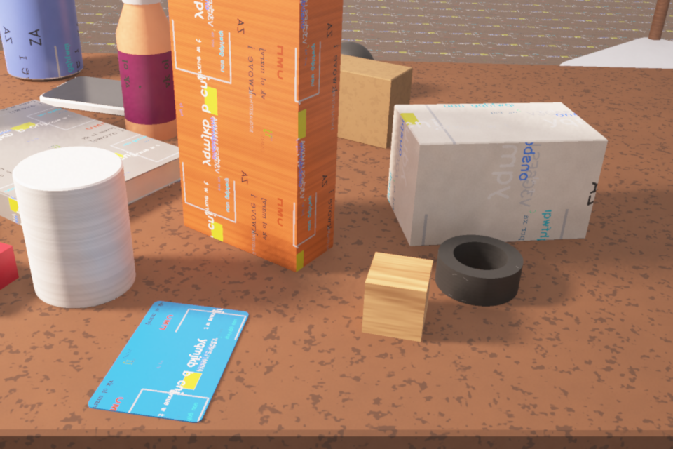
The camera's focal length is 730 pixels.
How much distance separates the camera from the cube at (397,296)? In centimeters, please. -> Approximately 37.2 centimetres
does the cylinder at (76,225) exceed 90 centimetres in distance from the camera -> No
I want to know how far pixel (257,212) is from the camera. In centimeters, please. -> Approximately 43.5 centimetres
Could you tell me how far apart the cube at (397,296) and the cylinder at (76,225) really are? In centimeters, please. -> Approximately 16.9 centimetres
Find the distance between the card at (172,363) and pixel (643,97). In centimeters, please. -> Approximately 60.5 centimetres
